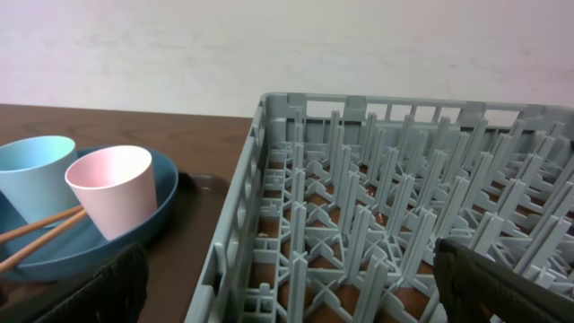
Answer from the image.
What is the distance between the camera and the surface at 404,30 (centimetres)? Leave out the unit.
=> 50.5
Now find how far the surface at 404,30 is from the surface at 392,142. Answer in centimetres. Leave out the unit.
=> 21.4
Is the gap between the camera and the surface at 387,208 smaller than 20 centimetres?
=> no
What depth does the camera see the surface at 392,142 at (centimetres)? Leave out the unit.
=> 44.0
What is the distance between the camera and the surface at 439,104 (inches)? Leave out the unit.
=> 17.0
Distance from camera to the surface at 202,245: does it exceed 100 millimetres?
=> yes
